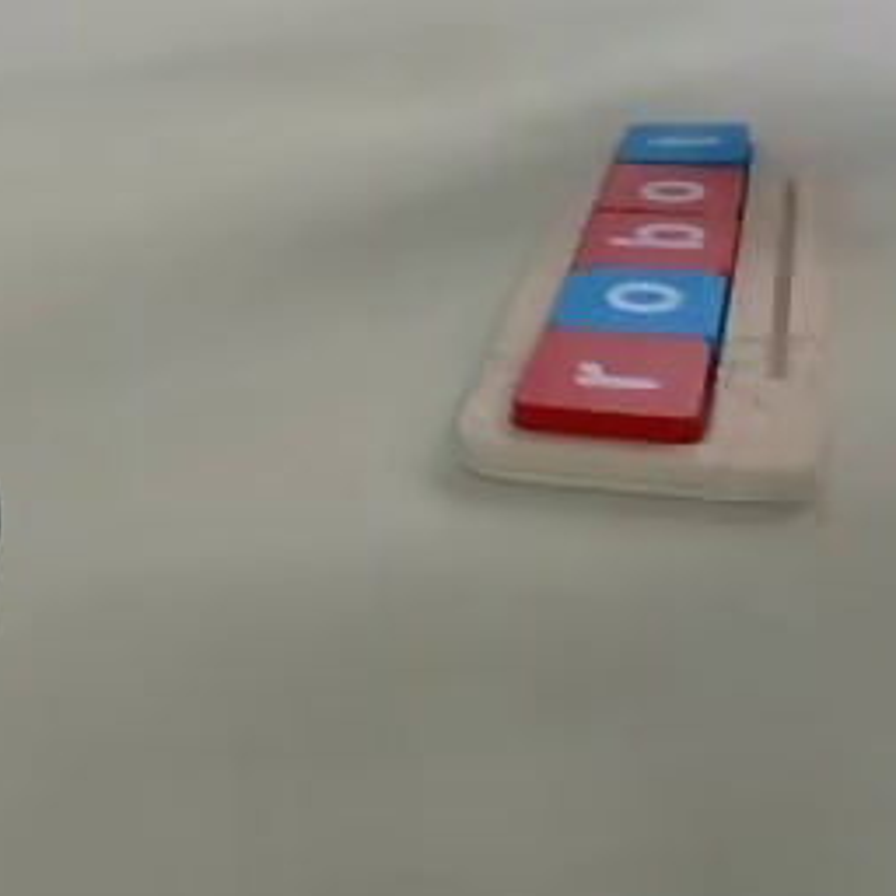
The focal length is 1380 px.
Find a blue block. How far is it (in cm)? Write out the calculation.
Position in the image: (603, 302)
Endpoints: (562, 296), (726, 309)
Size in the image = sqrt((726 - 562)^2 + (309 - 296)^2) = 165 px
True size: about 3.2 cm
Depth = focal length * true size / size in the image = 1380 * 3.2 / 165 = 26.8 cm
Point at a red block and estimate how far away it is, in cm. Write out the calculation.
Position in the image: (589, 383)
Endpoints: (522, 377), (710, 393)
Size in the image = sqrt((710 - 522)^2 + (393 - 377)^2) = 189 px
True size: about 3.3 cm
Depth = focal length * true size / size in the image = 1380 * 3.3 / 189 = 24.1 cm
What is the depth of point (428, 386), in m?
0.275
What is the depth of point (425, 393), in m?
0.273
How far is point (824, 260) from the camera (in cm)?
31.4
